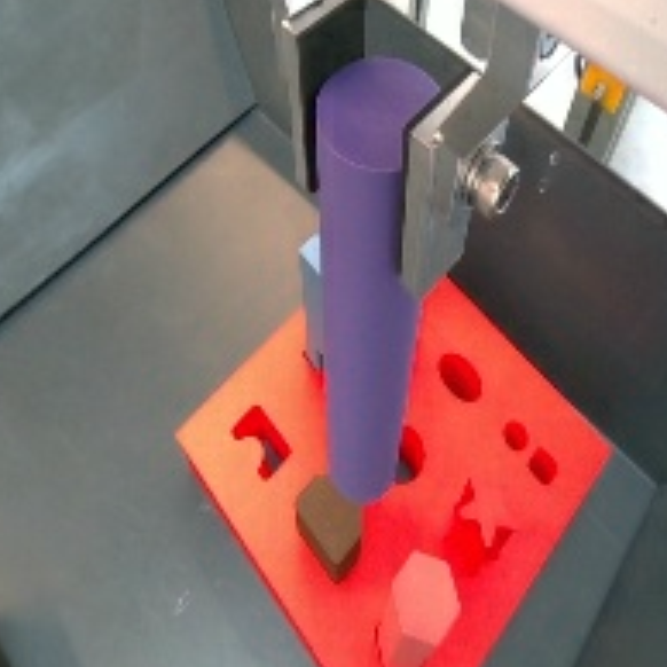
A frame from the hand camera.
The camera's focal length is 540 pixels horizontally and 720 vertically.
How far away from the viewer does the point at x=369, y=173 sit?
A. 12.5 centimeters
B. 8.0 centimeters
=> A. 12.5 centimeters
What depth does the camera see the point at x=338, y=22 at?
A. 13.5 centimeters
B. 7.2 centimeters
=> A. 13.5 centimeters
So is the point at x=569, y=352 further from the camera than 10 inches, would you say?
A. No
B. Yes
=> B. Yes
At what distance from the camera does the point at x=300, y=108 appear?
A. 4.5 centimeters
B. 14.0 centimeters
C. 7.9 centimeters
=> B. 14.0 centimeters
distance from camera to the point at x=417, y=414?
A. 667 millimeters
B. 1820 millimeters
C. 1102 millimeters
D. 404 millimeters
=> D. 404 millimeters
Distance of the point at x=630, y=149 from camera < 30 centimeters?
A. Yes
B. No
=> B. No
